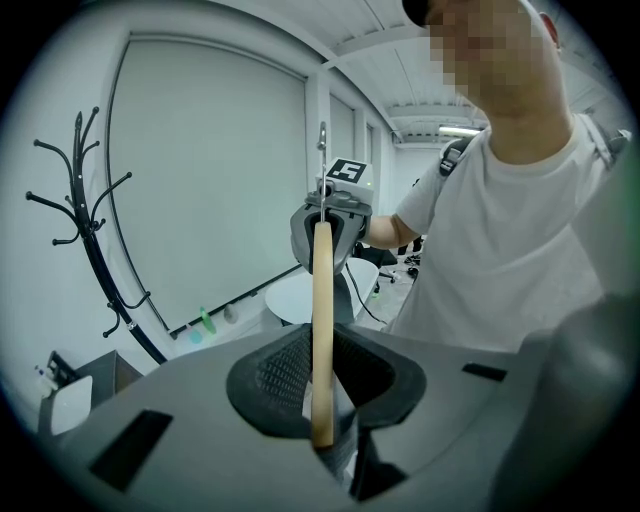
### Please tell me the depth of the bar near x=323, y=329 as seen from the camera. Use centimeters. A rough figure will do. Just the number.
10

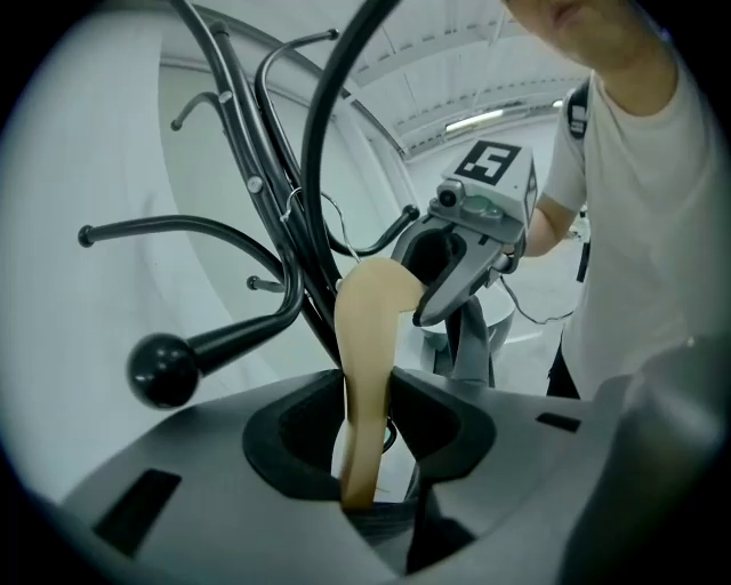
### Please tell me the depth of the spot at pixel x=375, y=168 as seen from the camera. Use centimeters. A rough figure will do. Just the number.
157

